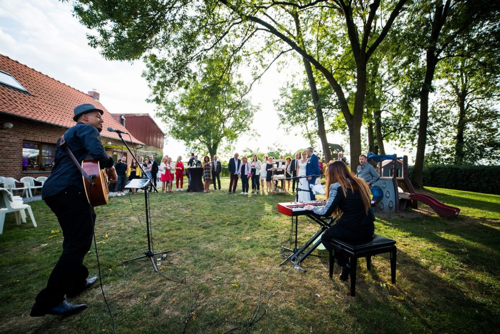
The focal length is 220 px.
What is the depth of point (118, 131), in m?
2.869
